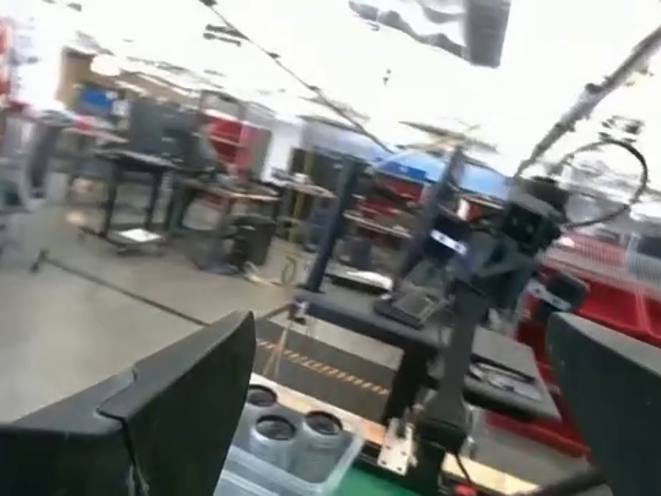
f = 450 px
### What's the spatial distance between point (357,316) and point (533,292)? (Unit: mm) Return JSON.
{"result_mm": 814}

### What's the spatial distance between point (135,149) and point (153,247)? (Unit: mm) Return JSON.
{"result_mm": 1050}

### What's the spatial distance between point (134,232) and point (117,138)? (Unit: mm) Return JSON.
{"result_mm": 1005}

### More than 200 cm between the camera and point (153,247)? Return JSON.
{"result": true}

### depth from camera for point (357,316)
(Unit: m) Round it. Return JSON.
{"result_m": 1.25}

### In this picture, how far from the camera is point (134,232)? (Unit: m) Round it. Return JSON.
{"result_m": 5.07}

